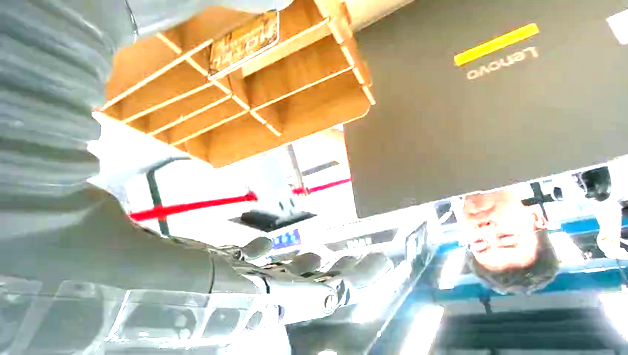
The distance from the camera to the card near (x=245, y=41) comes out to eight inches.
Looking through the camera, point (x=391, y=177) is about fourteen inches away.
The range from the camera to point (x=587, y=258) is one hundred forty-one inches.
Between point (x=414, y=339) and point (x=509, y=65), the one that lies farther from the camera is point (x=414, y=339).
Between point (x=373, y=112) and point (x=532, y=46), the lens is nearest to point (x=532, y=46).
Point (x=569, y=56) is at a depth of eleven inches.
